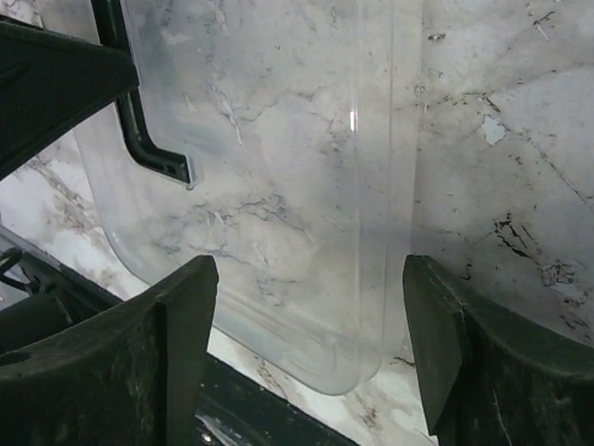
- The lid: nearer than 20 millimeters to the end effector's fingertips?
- Nope
